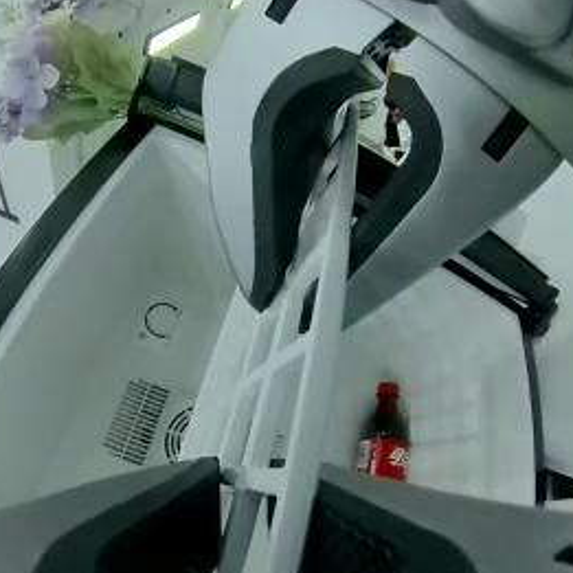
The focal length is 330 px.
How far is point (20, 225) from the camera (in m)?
2.933
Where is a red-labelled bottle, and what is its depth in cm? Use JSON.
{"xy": [380, 453], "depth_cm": 35.9}
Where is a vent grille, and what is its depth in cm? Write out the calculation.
Location: (128, 442)
Edge pixels: (121, 458), (151, 384)
Apparent span = √((151 − 121)² + (458 − 384)²) = 80 px
True span ≈ 8.6 cm
Distance = focal length × true span ÷ apparent span = 330 × 8.6 ÷ 80 = 35.5 cm
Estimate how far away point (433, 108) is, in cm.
6.8
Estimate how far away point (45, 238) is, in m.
0.178
